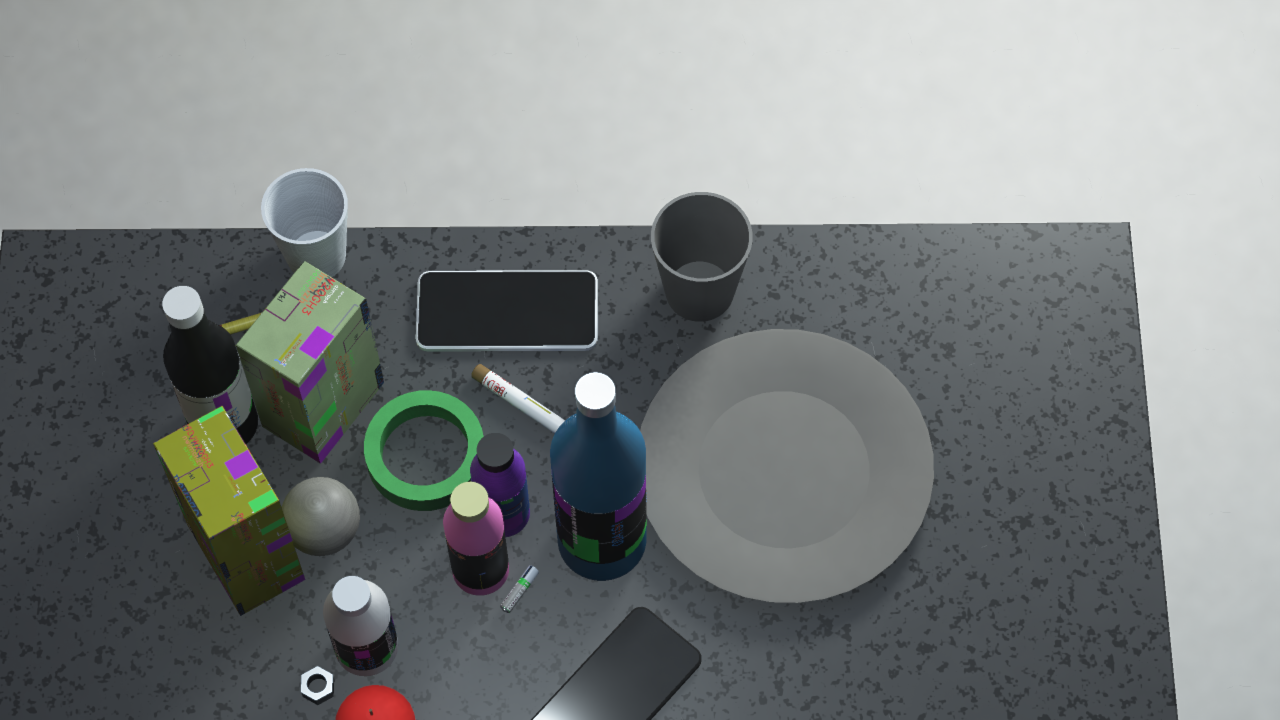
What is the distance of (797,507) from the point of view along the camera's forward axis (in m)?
2.266

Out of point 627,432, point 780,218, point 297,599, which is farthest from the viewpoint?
point 780,218

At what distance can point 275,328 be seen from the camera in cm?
216.3

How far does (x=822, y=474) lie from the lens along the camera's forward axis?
228.0 centimetres

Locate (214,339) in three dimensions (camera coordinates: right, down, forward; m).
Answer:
(-0.346, -0.017, 2.151)

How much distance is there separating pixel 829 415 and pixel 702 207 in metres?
0.212

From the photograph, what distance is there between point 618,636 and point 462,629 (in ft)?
0.433

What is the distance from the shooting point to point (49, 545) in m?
2.258

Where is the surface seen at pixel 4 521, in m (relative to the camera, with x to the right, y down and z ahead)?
(-0.545, 0.139, 2.268)

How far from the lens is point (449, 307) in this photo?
2.346 metres

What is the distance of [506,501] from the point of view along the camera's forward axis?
2190mm

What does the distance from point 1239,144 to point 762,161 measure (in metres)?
0.568

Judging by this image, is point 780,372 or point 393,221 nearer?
point 780,372

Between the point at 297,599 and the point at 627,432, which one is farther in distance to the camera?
the point at 297,599

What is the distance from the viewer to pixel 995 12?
3228 millimetres

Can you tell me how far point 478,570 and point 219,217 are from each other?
3.445 ft

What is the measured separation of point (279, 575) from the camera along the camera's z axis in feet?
7.235
